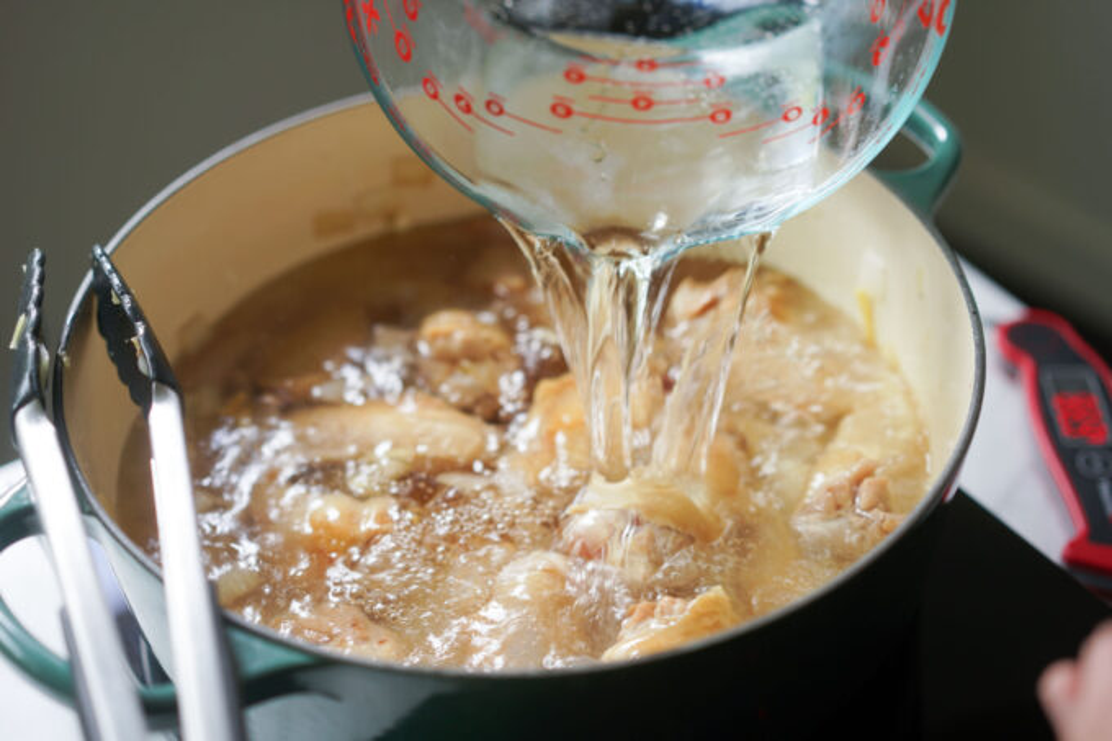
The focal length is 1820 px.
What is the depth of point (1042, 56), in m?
0.795
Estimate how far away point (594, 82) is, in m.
0.502
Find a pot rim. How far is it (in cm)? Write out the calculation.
Location: (511, 676)
Edge pixels: (53, 375), (929, 512)
Size in the image = √((929 - 53)² + (512 - 375)²) = 887 px
Physical size ≈ 23.3 cm
Depth = focal length × physical size / size in the image = 1820 × 23.3 / 887 = 47.8 cm
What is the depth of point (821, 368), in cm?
61.3
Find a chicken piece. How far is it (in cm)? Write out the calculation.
Location: (393, 431)
Edge pixels: (291, 426), (494, 435)
Size in the image = √((494 - 291)² + (435 - 426)²) = 203 px
Physical size ≈ 6.6 cm
Depth = focal length × physical size / size in the image = 1820 × 6.6 / 203 = 59.2 cm
